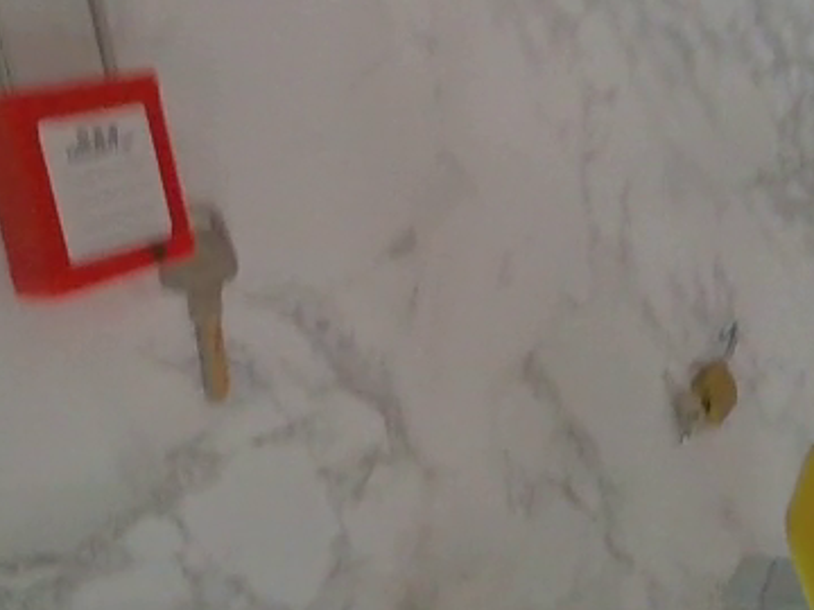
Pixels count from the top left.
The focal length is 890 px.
Sliding the key @ column 211, row 267 straight sideways out of the frame, which way is the shorter trip, left or right?
Answer:
left
Which way, left or right, would the red padlock travel in the picture if someone kicked it straight away from the key @ column 211, row 267?
Answer:
left
Which vertical edge of the frame is not the closest one to the red padlock, right or left?
Answer:
right
